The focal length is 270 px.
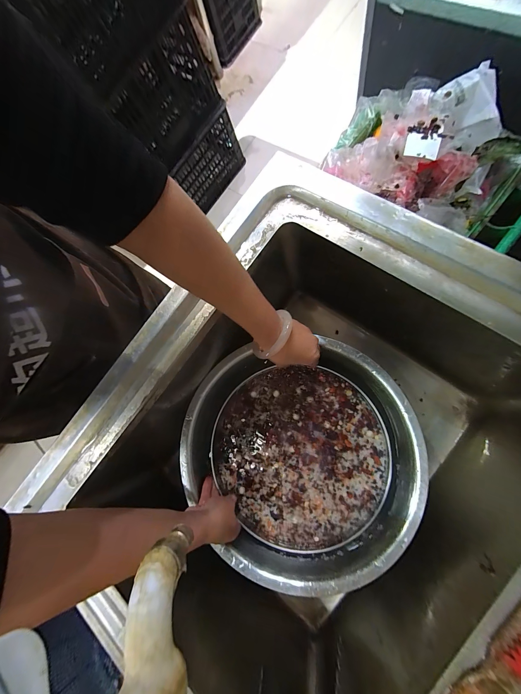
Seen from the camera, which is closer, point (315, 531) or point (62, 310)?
point (62, 310)

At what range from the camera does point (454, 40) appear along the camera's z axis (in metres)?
0.614

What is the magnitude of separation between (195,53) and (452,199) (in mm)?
1172

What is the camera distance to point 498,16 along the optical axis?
54.2 cm

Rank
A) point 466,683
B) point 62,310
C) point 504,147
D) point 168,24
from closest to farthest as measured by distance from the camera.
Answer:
point 466,683, point 62,310, point 504,147, point 168,24

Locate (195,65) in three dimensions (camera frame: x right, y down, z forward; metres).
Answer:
(-0.263, -1.145, 1.088)

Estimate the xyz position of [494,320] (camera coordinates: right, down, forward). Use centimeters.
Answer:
(24.7, -2.8, 28.3)

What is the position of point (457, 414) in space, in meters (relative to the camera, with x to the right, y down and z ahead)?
(0.349, 0.119, 0.473)

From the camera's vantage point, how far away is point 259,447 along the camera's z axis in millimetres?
475

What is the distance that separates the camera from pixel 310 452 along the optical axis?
460 mm

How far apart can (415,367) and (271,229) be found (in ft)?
1.188

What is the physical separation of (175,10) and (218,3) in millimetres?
1026

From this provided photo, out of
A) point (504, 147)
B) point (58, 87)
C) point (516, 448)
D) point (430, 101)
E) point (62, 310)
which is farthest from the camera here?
point (430, 101)

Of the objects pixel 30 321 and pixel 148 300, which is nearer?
pixel 30 321

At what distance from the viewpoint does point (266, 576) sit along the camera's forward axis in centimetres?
39.6

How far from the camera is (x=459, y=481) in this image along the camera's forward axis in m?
0.426

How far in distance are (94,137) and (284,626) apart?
2.180ft

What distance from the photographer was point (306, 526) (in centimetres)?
44.0

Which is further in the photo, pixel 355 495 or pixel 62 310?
pixel 355 495

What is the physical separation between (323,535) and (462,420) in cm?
30.8

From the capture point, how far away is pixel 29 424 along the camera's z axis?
399 mm

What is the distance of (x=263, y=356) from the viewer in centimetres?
37.1

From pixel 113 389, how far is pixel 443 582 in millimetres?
470
